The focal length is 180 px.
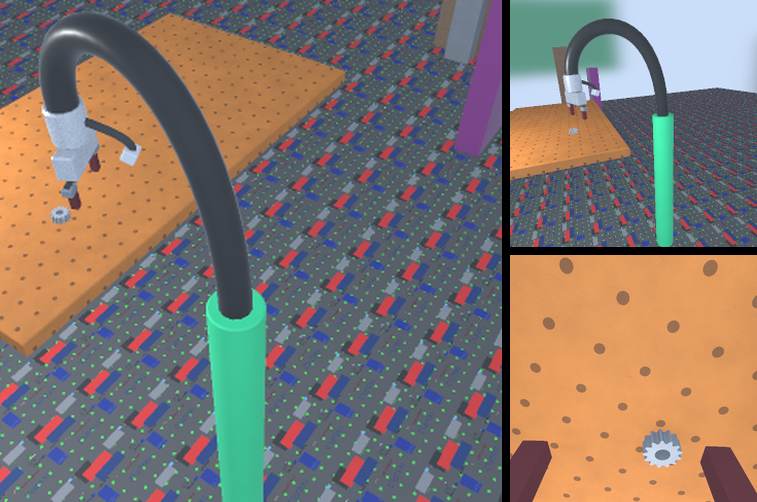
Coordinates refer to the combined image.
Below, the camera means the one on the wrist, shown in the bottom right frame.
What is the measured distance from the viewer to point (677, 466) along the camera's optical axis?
18.2 cm

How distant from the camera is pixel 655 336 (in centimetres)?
12.2

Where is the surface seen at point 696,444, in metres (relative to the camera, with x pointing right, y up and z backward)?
(0.058, -0.061, -0.168)

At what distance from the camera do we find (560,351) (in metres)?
0.13

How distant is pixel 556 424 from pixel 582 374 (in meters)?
0.06

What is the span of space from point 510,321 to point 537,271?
0.04 metres

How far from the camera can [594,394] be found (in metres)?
0.14

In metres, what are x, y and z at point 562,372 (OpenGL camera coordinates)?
(-0.054, 0.004, -0.135)

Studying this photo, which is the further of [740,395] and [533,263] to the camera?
[740,395]

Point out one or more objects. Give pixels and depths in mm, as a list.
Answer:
- gear [662,443]: 149 mm

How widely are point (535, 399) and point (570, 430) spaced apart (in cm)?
4.0

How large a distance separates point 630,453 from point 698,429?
68 millimetres

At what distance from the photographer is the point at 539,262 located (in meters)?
0.10

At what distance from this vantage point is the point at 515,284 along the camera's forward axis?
4.25 inches

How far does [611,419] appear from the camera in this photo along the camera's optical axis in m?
0.16

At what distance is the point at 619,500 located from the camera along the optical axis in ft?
0.70

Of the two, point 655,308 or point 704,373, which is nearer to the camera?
point 655,308
